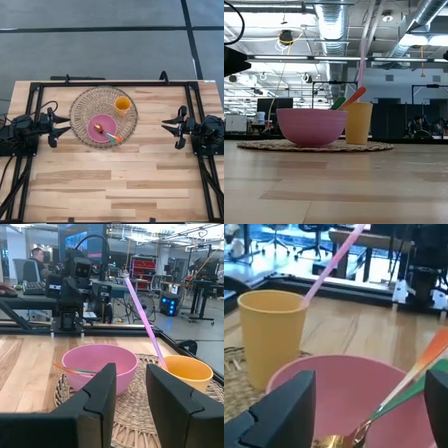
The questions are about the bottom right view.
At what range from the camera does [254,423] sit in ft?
0.224

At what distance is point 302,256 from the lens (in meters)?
4.493

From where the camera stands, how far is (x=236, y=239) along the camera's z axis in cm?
411.8

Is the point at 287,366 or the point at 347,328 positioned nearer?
the point at 287,366

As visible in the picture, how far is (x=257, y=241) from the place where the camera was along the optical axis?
14.653ft

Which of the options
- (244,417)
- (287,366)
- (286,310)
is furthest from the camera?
(286,310)

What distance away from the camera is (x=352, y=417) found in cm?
33.9

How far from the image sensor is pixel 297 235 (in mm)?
4335

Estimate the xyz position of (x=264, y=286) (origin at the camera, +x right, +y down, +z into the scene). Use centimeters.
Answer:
(-17.6, -12.2, 79.9)

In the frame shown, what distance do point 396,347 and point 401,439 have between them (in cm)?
27.8

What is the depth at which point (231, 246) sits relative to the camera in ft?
13.532

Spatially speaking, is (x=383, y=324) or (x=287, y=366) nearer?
(x=287, y=366)

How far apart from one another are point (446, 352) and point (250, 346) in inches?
13.24

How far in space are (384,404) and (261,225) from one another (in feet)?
14.721

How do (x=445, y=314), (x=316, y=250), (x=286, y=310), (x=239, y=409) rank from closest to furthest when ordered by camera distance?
(x=239, y=409) < (x=286, y=310) < (x=445, y=314) < (x=316, y=250)

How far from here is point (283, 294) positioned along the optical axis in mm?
412

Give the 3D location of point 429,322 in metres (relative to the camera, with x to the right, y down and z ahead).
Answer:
(0.197, -0.029, 0.678)

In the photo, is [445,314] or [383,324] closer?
[383,324]

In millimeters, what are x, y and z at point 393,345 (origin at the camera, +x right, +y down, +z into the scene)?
(99, 16, 557)

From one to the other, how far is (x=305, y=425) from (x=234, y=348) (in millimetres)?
424

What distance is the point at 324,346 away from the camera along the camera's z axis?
1.749 feet

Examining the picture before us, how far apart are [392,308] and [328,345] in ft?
0.842

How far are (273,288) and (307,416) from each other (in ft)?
2.461
